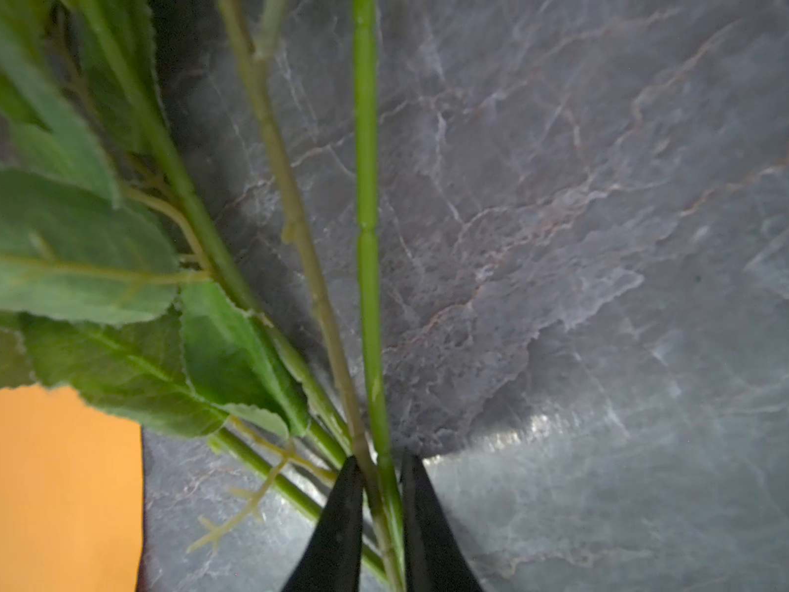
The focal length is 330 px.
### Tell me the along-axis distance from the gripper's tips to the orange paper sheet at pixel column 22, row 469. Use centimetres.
approx. 3.2 cm

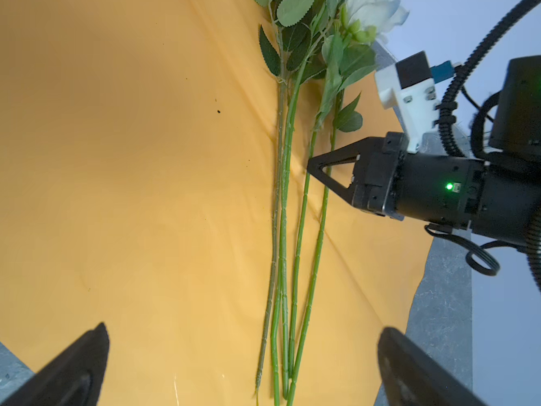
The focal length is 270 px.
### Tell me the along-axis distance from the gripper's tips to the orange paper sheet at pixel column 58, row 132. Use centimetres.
approx. 14.4 cm

